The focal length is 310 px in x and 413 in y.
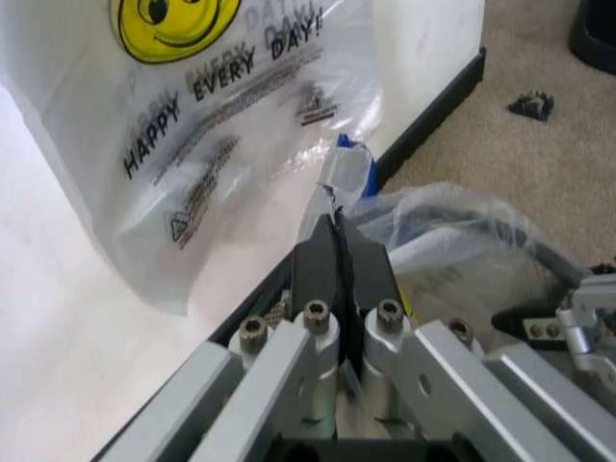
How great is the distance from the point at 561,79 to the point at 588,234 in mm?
279

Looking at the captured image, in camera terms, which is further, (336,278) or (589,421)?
(336,278)

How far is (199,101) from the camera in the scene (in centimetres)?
30.3

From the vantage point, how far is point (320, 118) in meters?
0.350

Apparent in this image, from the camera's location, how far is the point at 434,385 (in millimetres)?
72

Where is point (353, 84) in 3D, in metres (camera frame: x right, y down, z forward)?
(0.049, -0.119, 0.335)

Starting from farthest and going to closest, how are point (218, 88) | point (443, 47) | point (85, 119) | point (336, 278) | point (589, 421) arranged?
1. point (443, 47)
2. point (218, 88)
3. point (85, 119)
4. point (336, 278)
5. point (589, 421)

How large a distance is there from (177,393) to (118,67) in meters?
0.252

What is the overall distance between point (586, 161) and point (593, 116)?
8.3 cm

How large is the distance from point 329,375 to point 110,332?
14.41 inches

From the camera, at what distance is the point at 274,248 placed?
48.1cm

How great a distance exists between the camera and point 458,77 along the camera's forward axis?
607mm

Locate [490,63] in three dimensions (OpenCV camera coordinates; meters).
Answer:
(0.394, -0.274, 0.675)

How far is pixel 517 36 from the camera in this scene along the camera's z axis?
0.693 metres

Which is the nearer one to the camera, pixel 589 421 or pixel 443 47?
pixel 589 421

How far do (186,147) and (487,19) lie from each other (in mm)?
786

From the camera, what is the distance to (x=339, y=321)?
9.9 cm

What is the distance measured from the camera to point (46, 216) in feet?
0.910

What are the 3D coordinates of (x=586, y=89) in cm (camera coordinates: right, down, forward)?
(50.8, -19.5, 57.1)

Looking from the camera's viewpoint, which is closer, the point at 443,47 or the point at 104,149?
the point at 104,149

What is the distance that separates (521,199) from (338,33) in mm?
388

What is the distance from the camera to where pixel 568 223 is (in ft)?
1.529

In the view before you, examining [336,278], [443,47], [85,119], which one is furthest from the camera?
[443,47]
